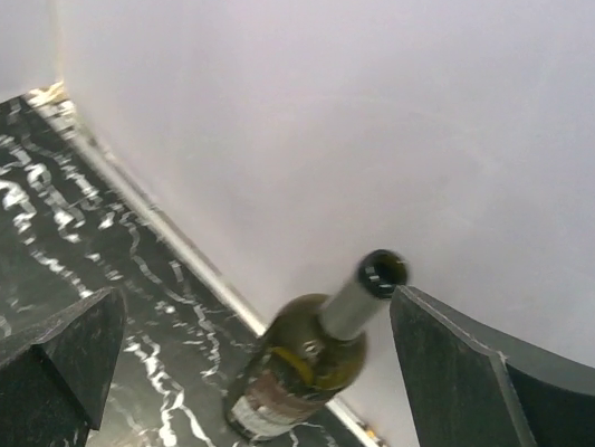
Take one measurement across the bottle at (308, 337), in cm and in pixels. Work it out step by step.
Physical size ≈ 6.8 cm
Opposite edges: (277, 316), (358, 371)
Size in pixels = √((358 − 277)² + (371 − 316)²) = 98 px
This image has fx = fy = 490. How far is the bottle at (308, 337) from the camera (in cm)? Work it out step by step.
Distance from the camera = focal length × physical size / size in pixels = 490 × 6.8 / 98 = 34.0 cm
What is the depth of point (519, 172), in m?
0.26
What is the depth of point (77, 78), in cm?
62.6
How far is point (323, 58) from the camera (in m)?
0.32
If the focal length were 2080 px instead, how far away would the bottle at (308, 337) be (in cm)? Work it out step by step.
Distance from the camera = focal length × physical size / size in pixels = 2080 × 6.8 / 98 = 144.3 cm
